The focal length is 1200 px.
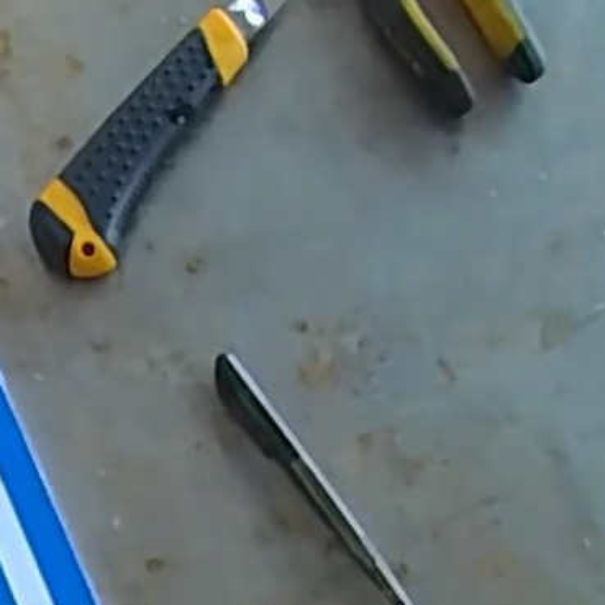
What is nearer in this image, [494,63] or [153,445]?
[153,445]

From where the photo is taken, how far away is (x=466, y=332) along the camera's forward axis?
19.93 inches

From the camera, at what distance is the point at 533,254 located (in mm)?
523

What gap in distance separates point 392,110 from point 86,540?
0.757ft

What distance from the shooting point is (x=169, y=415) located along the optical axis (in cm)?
49.5

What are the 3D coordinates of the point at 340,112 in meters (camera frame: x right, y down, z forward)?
(0.017, -0.086, 0.545)

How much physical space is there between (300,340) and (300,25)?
153 millimetres

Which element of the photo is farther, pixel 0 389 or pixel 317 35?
pixel 317 35

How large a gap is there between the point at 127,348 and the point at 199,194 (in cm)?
7.7

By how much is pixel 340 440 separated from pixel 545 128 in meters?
0.171

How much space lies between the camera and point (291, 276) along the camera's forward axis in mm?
515

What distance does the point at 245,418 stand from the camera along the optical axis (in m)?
0.496

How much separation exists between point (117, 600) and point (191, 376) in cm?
9.5

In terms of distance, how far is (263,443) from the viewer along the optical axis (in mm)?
494

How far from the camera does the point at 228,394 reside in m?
0.497

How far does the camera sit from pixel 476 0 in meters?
0.544

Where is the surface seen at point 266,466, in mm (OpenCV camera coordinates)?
(-15, 66, 491)

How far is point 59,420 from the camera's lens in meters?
0.489

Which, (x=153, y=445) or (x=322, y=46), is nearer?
(x=153, y=445)

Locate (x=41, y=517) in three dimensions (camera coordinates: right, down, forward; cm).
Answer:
(-10.3, 8.5, 47.0)

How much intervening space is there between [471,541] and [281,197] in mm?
165
